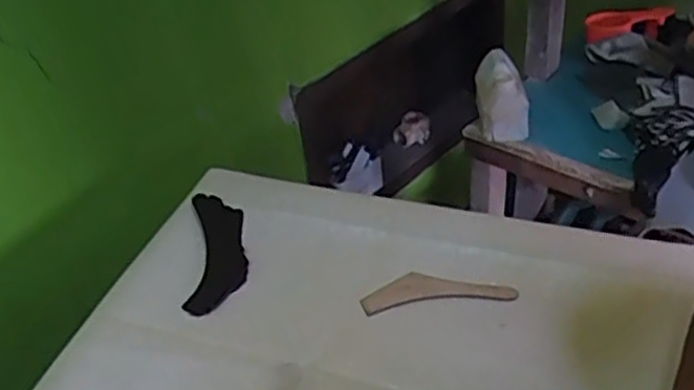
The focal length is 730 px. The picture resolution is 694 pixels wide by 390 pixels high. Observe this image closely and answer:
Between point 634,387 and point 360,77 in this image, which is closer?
point 634,387

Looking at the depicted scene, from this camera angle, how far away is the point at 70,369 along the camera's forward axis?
27.49 inches

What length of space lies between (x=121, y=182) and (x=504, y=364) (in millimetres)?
817

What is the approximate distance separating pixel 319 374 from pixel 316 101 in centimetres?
78.9

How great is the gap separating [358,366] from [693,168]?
1.835ft

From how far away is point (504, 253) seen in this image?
29.67 inches

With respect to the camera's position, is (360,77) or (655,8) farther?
(360,77)

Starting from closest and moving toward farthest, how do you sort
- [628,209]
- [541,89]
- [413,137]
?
[628,209] < [541,89] < [413,137]

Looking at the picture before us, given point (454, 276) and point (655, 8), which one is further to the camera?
point (655, 8)

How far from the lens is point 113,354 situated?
0.702 meters

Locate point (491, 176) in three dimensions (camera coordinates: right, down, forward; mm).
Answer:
(244, -31, 1229)

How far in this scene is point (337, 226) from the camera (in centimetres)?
80.7

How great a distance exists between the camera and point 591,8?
1.232 m

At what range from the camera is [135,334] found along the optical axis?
0.726 metres

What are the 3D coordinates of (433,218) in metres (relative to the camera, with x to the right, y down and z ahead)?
(0.094, 0.026, 0.787)

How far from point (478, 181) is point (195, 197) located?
1.811 feet

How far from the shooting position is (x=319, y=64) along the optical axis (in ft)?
4.435

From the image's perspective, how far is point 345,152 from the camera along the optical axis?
1.555m

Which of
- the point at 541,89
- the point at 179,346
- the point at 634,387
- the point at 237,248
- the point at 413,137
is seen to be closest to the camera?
the point at 634,387

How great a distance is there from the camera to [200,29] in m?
1.112

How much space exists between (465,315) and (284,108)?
705mm

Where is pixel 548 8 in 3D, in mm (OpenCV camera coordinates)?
(323, -298, 1163)

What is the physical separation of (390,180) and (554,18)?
59.6cm
